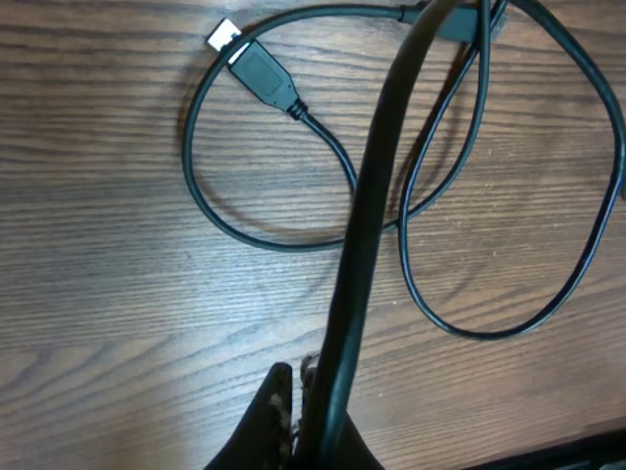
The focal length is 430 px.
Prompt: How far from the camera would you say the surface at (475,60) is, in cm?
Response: 19.8 centimetres.

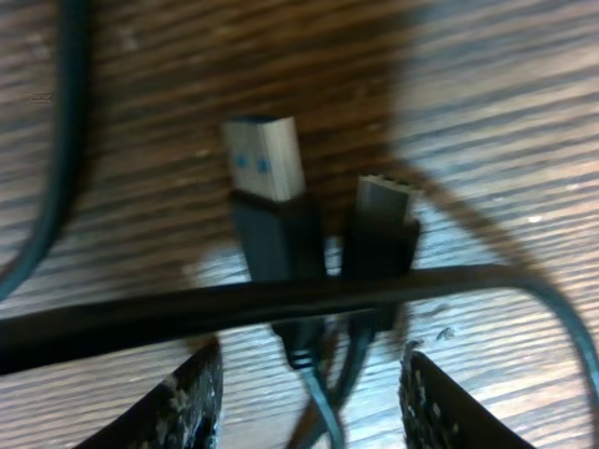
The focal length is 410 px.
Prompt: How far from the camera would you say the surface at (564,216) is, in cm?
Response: 7.9 centimetres.

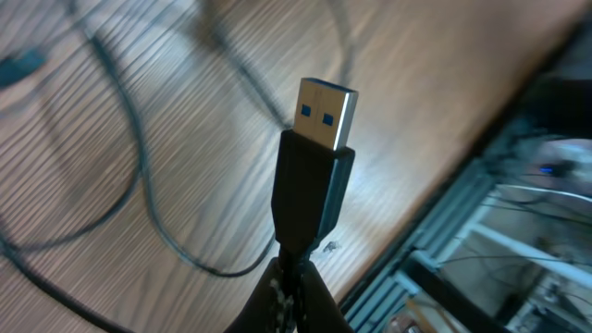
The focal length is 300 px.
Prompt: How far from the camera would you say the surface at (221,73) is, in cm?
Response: 25.1 centimetres.

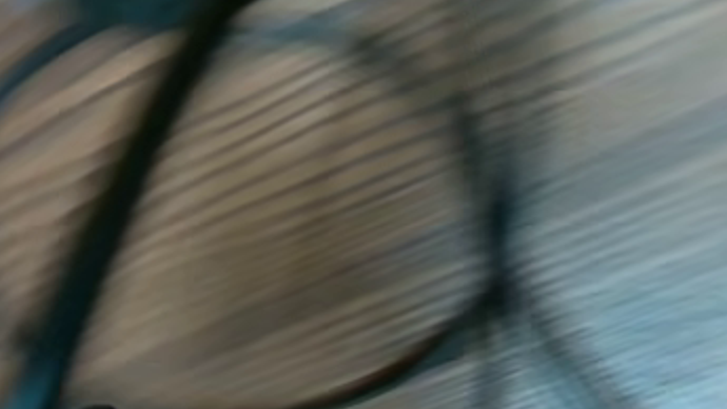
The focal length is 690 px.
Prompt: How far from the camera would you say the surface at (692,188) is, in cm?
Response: 16.2 centimetres.

